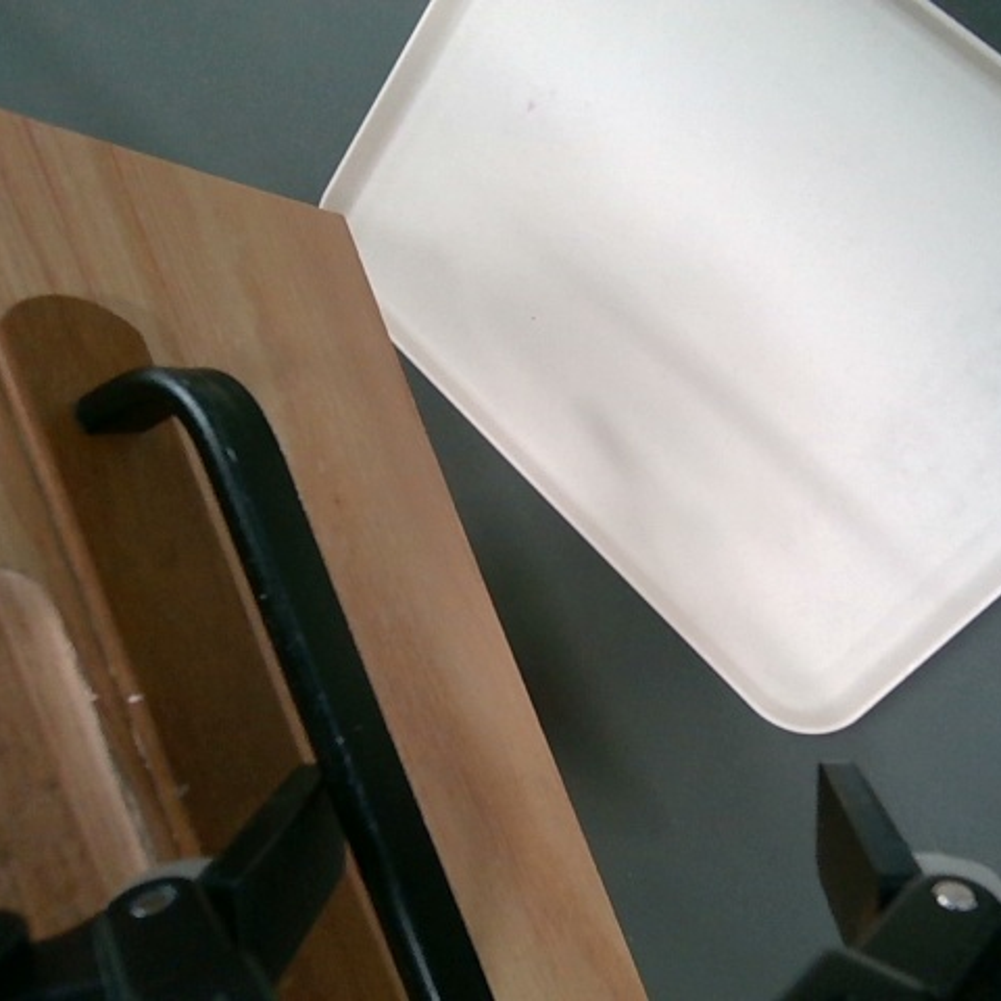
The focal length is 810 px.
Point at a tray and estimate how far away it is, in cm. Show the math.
Position in the image: (818, 313)
Opposite edges: (539, 486), (986, 48)
Size in the image = sqrt((986 - 539)**2 + (486 - 48)**2) = 626 px
Real size ~ 27.2 cm
Distance = focal length * real size / size in the image = 810 * 27.2 / 626 = 35.2 cm
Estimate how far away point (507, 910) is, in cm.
19.3
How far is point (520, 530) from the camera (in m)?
0.429
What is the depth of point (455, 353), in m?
0.425
